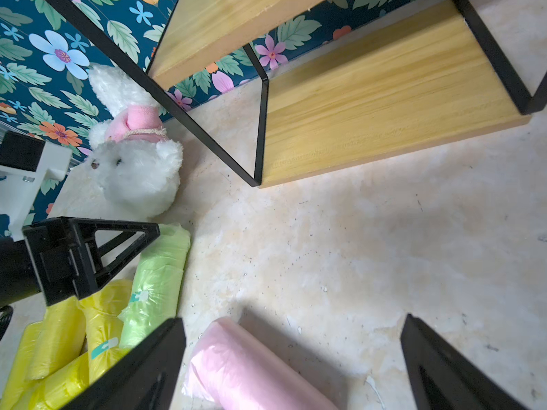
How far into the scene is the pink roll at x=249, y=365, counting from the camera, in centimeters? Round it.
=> Estimated at 19 centimeters.
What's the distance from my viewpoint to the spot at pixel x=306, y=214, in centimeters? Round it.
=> 27 centimeters or so.
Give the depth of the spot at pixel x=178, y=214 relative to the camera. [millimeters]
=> Maybe 387 millimeters.
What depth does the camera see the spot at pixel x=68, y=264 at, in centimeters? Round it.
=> Roughly 20 centimeters.
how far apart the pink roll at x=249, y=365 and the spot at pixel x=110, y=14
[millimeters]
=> My estimate is 547 millimeters.
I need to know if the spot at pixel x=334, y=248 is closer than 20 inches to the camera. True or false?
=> True
